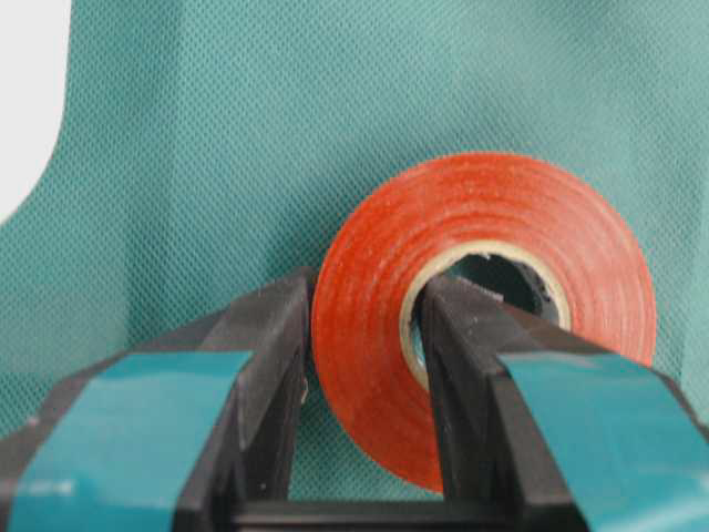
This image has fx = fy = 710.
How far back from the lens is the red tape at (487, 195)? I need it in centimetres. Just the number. 14.2
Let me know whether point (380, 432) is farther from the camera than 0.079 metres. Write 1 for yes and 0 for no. 1
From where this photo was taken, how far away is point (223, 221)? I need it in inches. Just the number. 6.4
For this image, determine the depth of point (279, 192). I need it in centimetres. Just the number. 16.2
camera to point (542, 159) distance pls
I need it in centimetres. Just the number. 16.7
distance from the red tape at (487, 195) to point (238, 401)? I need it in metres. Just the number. 0.075
